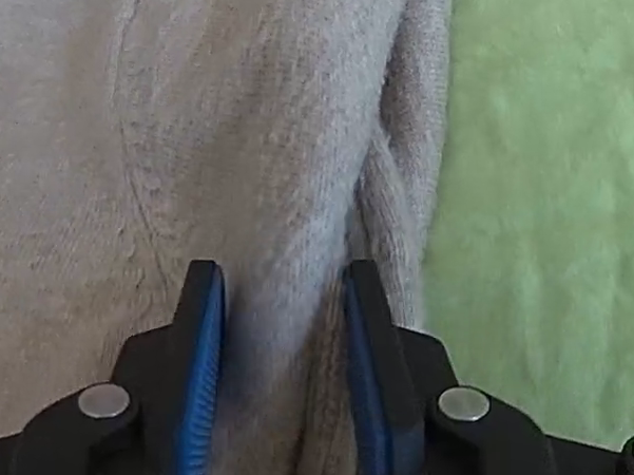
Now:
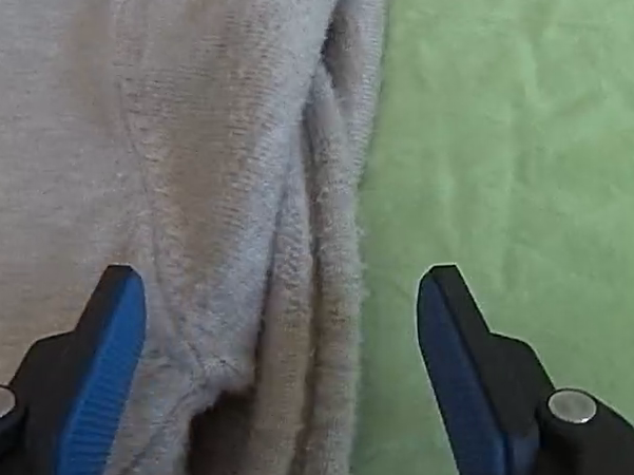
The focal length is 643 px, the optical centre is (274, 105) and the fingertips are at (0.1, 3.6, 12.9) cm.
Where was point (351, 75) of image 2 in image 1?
[412, 131]
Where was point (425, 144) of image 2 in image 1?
[502, 224]
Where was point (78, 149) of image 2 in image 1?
[74, 208]
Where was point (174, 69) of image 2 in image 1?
[192, 118]
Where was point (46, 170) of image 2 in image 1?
[36, 227]
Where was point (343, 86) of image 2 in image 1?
[402, 146]
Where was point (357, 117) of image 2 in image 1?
[419, 188]
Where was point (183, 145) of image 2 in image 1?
[206, 221]
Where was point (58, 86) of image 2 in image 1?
[51, 118]
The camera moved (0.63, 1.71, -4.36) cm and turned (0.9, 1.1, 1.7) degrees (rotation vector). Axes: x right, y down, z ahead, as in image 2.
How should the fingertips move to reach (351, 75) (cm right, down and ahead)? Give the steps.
Same point in image 1: (412, 131)
Lens distortion: small
With the camera's turn undone = (412, 131) rotated by (-0.9, -1.1, -1.7) degrees = (400, 137)
Parallax in y = 137 - 75 = 62 px
Pixels from centre = 137 - 105 = 32 px
Depth = (focal length * move down - pixels from centre * move ahead) / parallax = (643 * 1.71 - 32 * (-4.36)) / 62 = (1099.53 - (-139.52)) / 62 = 1239.05 / 62 = 20.0 cm
Right of the camera = (x - centre x) * depth / focal length = (351 - 274) * 20.0 / 643 = 2.4 cm
Down from the camera = (y - centre y) * depth / focal length = (75 - 105) * 20.0 / 643 = -0.9 cm
Offset = (right, down, depth) - fingertips = (2.4, -0.9, 20.0) - (0.1, 3.6, 12.9) = (2.3, -4.5, 7.1) cm
Between the fingers? no
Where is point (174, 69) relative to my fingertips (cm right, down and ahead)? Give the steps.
Same point in image 1: (192, 118)
Lens distortion: small
With the camera's turn undone = (192, 118) rotated by (-0.9, -1.1, -1.7) degrees = (180, 131)
Parallax in y = 131 - 69 = 62 px
Pixels from centre = 131 - 105 = 26 px
Depth = (focal length * move down - pixels from centre * move ahead) / parallax = (643 * 1.71 - 26 * (-4.36)) / 62 = (1099.53 - (-113.36)) / 62 = 1212.89 / 62 = 19.6 cm
Right of the camera = (x - centre x) * depth / focal length = (174 - 274) * 19.6 / 643 = -3.0 cm
Down from the camera = (y - centre y) * depth / focal length = (69 - 105) * 19.6 / 643 = -1.1 cm
Offset = (right, down, depth) - fingertips = (-3.0, -1.1, 19.6) - (0.1, 3.6, 12.9) = (-3.1, -4.7, 6.7) cm
Between the fingers? no
